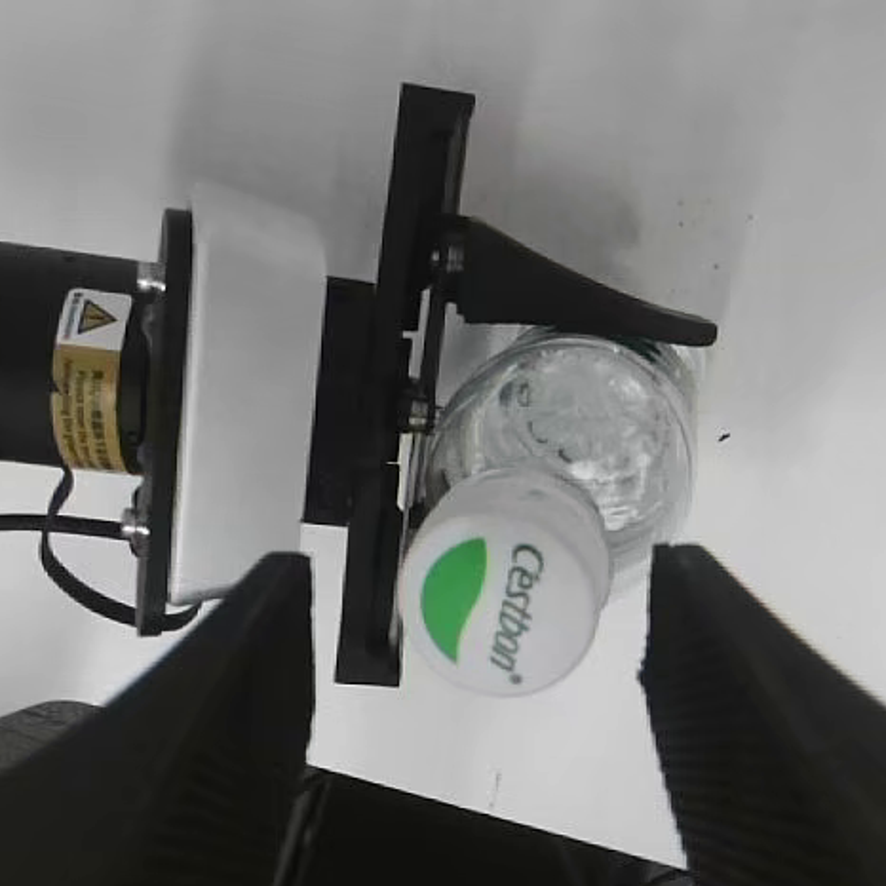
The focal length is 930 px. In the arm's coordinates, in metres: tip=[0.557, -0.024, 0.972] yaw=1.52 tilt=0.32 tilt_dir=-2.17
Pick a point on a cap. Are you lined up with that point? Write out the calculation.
Cap: at (504, 584)
Spot straight below the gripper: (513, 562)
Gap right in the picture ≈ -0.001 m
Gap up in the picture ≈ -0.003 m
Picture right, in the arm's axes = (cos(yaw), sin(yaw)) = (cos(1.52), sin(1.52)) = (0.051, 0.999)
Picture up, in the arm's axes = (-sin(yaw), cos(yaw)) = (-0.999, 0.051)
Move = gap right × picture right + gap up × picture up = -0.001 × (0.051, 0.999) + (-0.003) × (-0.999, 0.051) = (0.003, -0.001) m
Goal = tip + move = (0.557, -0.024) + (0.003, -0.001) = (0.560, -0.025) m
Length of the move = √(0.003² + (-0.001)²) = 0.003 m
Lined up (within 0.02 m)? 0.003 < 0.02, so yes
